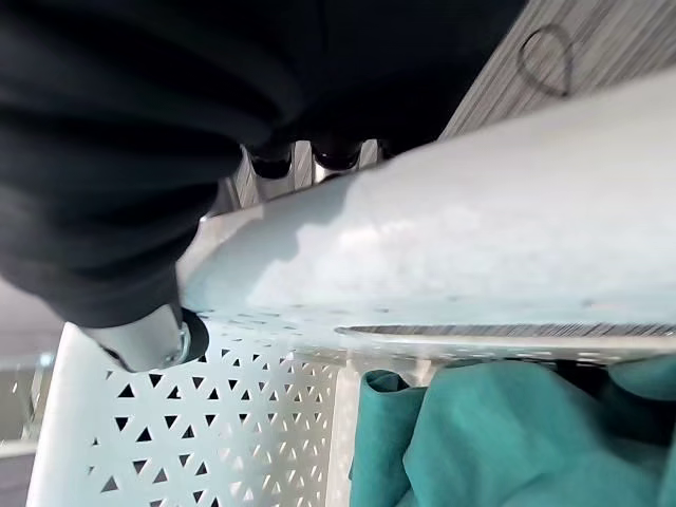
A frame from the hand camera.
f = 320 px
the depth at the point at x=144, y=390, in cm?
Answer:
roughly 11.8 cm
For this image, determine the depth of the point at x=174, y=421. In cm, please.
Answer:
roughly 13.4 cm
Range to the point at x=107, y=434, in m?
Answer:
roughly 0.108 m
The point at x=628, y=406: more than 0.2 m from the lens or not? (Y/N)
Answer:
N
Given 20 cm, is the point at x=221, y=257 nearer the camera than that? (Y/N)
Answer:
Y
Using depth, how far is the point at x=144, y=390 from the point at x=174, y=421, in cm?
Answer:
roughly 2.5 cm
